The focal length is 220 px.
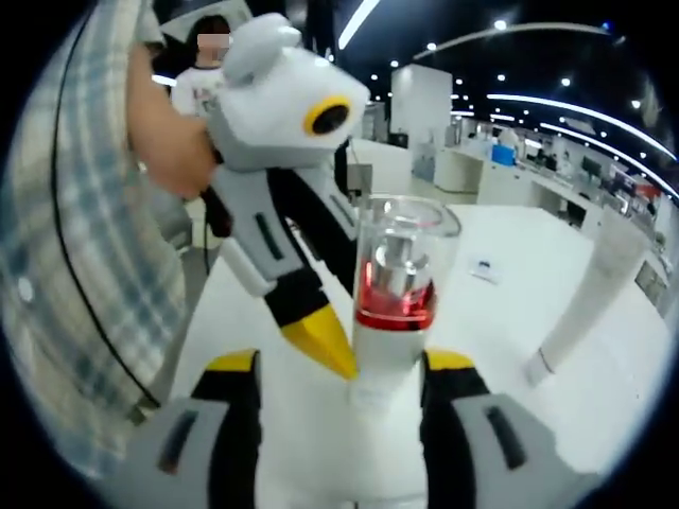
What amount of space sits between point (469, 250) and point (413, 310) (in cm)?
35.7

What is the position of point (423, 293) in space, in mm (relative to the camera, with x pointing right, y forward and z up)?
(33, 82, -16)

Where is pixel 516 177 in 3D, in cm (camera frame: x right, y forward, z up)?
(195.3, 178.1, 83.5)

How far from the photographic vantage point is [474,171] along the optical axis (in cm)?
301.3

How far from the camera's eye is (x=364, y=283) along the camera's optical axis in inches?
3.47

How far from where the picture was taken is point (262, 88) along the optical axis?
7.5 centimetres

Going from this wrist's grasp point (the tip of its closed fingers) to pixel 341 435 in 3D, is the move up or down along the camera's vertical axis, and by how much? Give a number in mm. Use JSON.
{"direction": "down", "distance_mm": 89}

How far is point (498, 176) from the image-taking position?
2.052 metres

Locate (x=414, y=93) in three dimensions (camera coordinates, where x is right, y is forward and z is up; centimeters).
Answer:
(147.6, 340.1, 316.3)

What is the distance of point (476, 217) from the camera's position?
512 millimetres

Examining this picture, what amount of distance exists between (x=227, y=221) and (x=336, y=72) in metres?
0.090

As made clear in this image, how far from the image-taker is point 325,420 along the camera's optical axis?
0.471 ft

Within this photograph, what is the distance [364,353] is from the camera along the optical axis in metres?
0.099

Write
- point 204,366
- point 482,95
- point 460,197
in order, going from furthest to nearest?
1. point 482,95
2. point 460,197
3. point 204,366

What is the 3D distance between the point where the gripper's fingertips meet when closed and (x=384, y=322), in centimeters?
5.0

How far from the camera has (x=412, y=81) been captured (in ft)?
10.660

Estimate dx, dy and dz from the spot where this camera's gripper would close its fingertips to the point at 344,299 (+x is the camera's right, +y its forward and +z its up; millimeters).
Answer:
(-6, 143, -2)

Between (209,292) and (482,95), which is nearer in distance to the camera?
(209,292)

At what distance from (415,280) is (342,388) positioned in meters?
0.145

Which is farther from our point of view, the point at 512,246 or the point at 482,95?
the point at 482,95

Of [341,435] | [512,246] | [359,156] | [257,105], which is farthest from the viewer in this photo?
[359,156]

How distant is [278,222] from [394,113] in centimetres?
523.3

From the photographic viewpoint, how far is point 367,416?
5.75 inches

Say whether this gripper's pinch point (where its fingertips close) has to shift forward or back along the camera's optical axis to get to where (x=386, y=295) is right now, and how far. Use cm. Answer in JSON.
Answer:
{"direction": "back", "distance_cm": 4.3}

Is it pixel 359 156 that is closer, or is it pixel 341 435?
pixel 341 435

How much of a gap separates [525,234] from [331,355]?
23.81 inches
